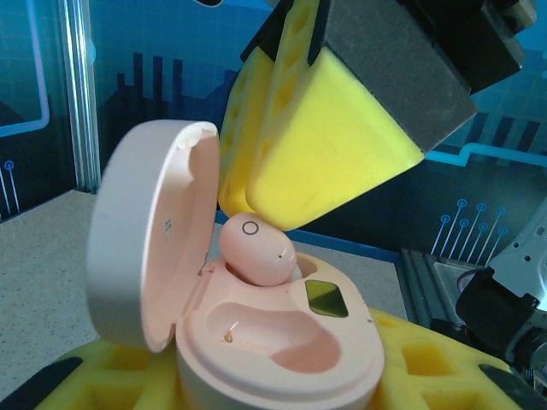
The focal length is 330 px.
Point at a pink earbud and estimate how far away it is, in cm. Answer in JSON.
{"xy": [255, 248], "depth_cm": 8.0}
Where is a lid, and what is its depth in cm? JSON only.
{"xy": [152, 221], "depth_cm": 4.2}
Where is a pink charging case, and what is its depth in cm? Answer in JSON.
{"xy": [244, 359], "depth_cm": 5.2}
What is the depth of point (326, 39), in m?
0.067
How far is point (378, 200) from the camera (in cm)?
67.1
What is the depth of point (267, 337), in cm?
6.3
